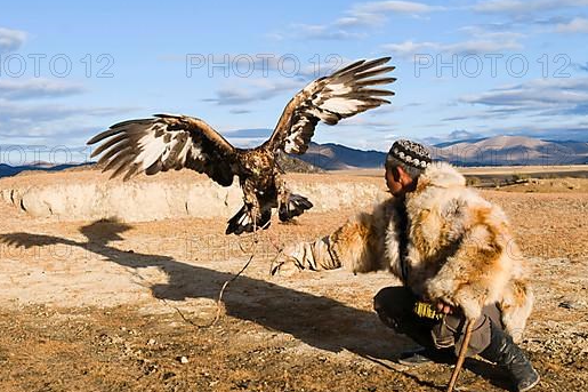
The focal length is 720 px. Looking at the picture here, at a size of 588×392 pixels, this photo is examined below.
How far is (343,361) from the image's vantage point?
5.74 meters

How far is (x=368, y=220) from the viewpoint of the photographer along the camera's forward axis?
17.9 feet

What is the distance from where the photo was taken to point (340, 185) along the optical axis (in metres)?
17.9

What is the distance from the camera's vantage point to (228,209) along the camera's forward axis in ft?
53.8

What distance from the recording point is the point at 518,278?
493 cm

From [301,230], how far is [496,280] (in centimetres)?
937

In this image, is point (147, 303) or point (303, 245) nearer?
point (303, 245)

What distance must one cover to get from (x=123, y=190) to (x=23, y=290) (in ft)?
23.0

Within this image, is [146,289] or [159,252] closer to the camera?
[146,289]

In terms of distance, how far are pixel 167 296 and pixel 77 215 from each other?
27.1 feet

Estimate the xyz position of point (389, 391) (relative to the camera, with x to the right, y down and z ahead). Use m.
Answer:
(0.67, 1.35, 5.00)

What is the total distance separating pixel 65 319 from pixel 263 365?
295cm

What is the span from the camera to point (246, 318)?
736 centimetres

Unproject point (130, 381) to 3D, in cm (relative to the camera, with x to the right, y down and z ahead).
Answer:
(-123, 139, 542)

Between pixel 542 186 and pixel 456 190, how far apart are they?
23419 mm

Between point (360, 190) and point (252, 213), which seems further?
point (360, 190)

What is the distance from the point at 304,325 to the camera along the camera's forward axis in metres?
7.01

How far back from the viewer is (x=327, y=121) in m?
8.89

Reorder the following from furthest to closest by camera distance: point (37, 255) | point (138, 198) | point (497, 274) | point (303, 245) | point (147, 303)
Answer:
point (138, 198) → point (37, 255) → point (147, 303) → point (303, 245) → point (497, 274)

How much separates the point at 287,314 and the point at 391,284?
6.01ft

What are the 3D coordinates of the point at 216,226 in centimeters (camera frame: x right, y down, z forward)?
(-161, 64, 1496)

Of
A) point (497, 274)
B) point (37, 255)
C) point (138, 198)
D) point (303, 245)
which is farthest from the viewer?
point (138, 198)

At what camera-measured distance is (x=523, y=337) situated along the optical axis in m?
6.23
